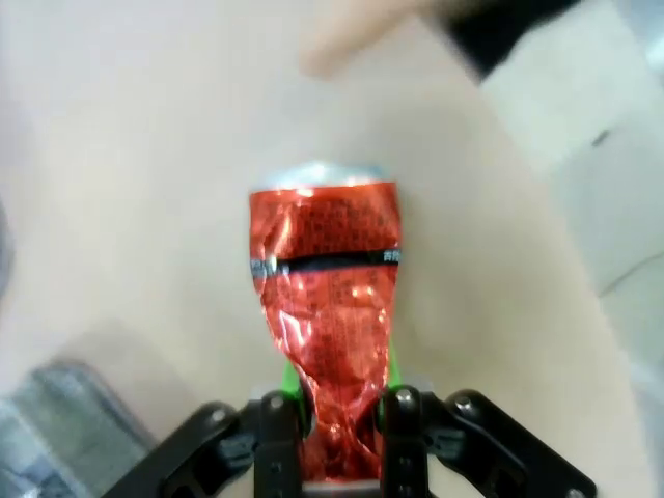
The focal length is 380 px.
I'm trying to tell which is farther from the camera, the surface at (27, 201) or the crushed red metal can seen at (327, 311).
Comparing the crushed red metal can seen at (327, 311) and the surface at (27, 201), the more distant object is the surface at (27, 201).
I'm trying to tell which is farther from the camera, the surface at (294, 417) or the surface at (236, 319).
Comparing the surface at (236, 319) and the surface at (294, 417), the more distant object is the surface at (236, 319).
Tell me how far into the scene the surface at (504, 196) sits, measured from the camera. (in m)
Along the camera's viewing axis, the surface at (504, 196) is 0.173 m out.
